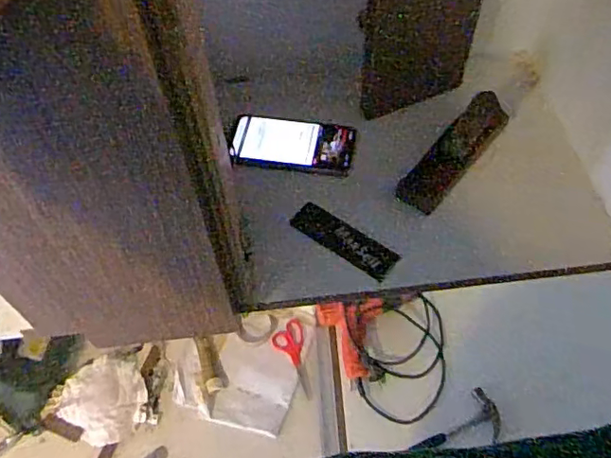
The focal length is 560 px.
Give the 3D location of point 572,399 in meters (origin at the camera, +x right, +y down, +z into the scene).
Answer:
(0.469, 0.300, 0.988)

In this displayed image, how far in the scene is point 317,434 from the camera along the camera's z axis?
1.13 meters

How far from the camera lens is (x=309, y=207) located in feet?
2.24

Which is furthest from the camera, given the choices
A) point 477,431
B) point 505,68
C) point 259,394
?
point 259,394

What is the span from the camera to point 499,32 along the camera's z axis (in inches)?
30.17

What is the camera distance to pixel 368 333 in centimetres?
118.0

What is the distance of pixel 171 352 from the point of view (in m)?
1.21

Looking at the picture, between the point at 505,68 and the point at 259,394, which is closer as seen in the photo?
the point at 505,68

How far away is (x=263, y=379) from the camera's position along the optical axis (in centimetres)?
120.1

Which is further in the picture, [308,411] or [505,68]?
[308,411]

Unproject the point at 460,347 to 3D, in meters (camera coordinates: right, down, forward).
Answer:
(0.322, 0.246, 1.165)

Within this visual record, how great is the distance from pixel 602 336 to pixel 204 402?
0.77 m

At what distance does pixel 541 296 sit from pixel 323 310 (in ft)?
1.43

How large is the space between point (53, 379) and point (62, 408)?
6.3cm

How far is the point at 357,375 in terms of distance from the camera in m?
1.14

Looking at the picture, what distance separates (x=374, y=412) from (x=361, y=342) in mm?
141

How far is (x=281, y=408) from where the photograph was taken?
1174mm

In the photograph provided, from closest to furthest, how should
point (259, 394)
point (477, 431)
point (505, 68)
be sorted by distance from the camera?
point (505, 68), point (477, 431), point (259, 394)

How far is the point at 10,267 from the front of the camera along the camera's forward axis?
1.15 meters

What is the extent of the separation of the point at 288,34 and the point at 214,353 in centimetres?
73.6

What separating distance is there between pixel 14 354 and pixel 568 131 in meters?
1.07

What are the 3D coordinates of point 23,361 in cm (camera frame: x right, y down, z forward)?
(-56.9, 26.8, 112.8)
